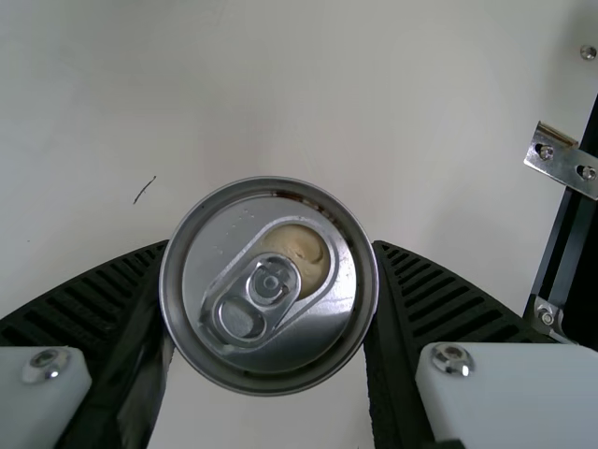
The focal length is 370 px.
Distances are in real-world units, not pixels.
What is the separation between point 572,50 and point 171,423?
0.41 meters

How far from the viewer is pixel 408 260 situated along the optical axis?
11.0 cm

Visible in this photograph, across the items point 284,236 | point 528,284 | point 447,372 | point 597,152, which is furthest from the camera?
point 597,152

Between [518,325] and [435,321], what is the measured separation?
0.056ft

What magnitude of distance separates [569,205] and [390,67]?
178 mm

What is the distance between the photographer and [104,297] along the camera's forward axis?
9.2 centimetres

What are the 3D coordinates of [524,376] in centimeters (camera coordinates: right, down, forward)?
(4.1, 2.8, 6.5)

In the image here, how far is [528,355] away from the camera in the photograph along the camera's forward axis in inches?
2.69

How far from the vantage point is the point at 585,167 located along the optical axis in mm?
289

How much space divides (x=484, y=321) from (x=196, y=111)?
0.22 metres

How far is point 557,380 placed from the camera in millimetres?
64

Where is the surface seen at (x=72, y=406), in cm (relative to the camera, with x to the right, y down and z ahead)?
(-4.0, 3.3, 6.4)

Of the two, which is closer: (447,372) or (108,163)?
(447,372)

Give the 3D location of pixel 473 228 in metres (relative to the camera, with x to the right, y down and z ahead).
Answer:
(0.128, 0.007, 0.267)

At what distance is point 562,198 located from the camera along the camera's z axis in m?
0.28

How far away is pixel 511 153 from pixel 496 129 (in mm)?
22

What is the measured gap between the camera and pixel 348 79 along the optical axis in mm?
266

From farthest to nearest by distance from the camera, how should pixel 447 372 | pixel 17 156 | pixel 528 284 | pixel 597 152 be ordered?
pixel 597 152, pixel 528 284, pixel 17 156, pixel 447 372

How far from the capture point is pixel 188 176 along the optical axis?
9.51 inches

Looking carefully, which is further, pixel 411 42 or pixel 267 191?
pixel 411 42

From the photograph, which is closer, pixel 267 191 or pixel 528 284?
pixel 267 191

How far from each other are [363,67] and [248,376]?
0.786 feet

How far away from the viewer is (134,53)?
0.25 m
